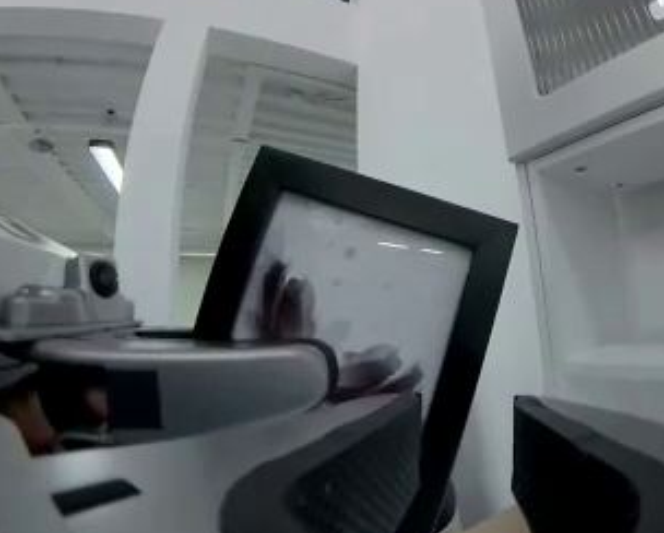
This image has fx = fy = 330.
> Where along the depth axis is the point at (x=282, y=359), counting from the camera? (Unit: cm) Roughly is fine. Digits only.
11
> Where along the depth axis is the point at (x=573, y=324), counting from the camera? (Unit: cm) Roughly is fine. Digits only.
31
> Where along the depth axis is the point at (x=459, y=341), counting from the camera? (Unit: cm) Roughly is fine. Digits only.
11
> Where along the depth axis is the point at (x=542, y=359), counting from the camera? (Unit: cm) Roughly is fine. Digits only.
32
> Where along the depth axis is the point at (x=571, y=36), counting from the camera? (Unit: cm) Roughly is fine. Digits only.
25
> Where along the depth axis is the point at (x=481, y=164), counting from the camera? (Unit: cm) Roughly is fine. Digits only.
75
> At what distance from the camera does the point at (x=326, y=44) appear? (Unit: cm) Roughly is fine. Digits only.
158
